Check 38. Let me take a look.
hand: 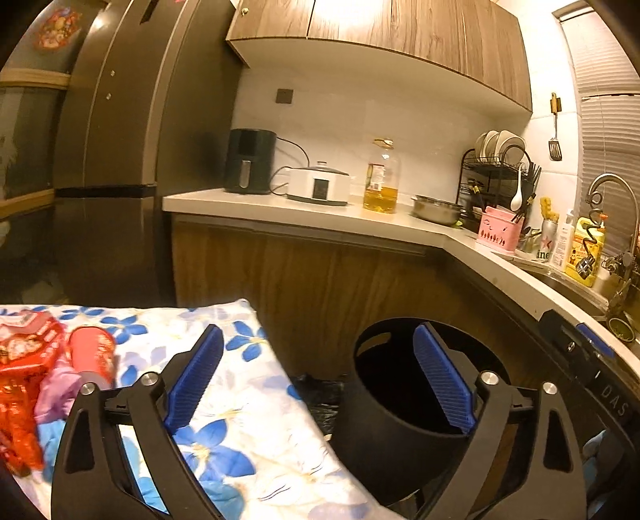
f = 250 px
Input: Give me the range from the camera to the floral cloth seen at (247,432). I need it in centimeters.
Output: 21.6 centimeters
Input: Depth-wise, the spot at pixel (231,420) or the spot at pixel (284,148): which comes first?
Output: the spot at pixel (231,420)
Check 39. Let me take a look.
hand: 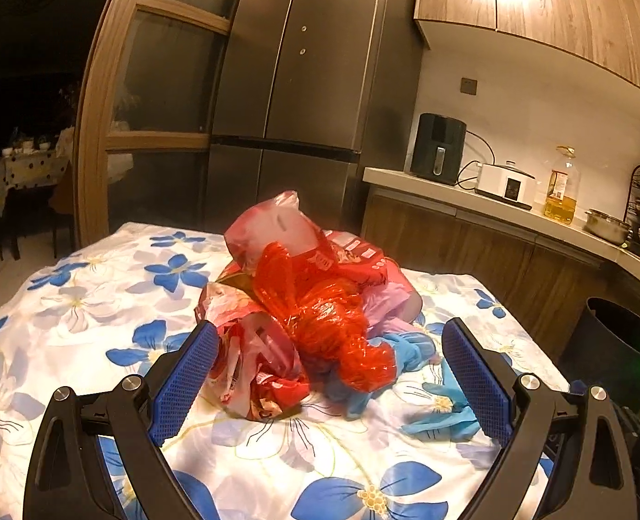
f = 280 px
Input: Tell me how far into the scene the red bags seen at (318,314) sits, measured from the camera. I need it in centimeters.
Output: 20.1 centimeters
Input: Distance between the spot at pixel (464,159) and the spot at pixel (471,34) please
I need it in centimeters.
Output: 64.1 centimeters
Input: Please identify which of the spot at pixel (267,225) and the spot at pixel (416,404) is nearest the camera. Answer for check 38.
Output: the spot at pixel (416,404)
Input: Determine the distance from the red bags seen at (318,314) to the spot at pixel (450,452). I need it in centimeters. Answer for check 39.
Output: 15.4 centimeters
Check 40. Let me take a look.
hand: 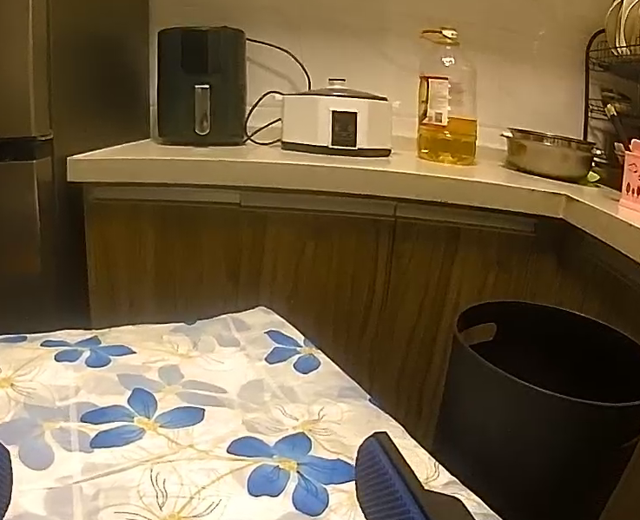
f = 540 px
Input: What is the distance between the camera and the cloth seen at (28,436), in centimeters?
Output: 35.2 centimeters
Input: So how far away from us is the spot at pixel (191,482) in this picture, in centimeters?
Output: 33.7 centimeters
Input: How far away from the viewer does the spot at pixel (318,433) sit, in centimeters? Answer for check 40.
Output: 43.7 centimeters
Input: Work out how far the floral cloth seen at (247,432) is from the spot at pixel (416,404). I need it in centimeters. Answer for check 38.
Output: 30.8 centimeters
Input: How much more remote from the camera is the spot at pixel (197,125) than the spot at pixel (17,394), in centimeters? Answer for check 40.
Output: 80.0 centimeters
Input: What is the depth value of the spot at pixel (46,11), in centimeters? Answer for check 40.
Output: 80.8 centimeters
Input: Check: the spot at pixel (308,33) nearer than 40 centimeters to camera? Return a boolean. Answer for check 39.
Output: false
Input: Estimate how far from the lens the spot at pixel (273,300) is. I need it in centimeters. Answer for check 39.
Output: 20.3 centimeters
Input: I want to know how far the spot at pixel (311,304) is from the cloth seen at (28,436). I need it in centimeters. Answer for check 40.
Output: 72.9 centimeters
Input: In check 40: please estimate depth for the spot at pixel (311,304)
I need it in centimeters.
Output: 105.0 centimeters
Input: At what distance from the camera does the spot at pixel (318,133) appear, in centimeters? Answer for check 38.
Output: 116.2 centimeters
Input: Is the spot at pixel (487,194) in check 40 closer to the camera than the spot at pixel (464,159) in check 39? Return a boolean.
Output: true
